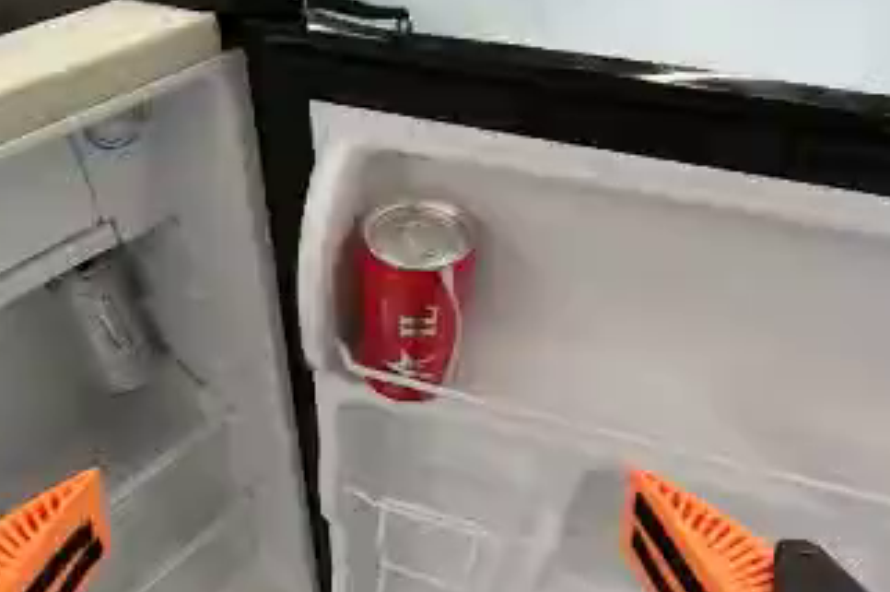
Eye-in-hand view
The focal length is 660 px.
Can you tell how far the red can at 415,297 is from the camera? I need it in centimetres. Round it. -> 31 cm
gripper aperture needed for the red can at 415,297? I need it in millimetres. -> 50 mm
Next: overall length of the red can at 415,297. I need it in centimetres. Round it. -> 11 cm
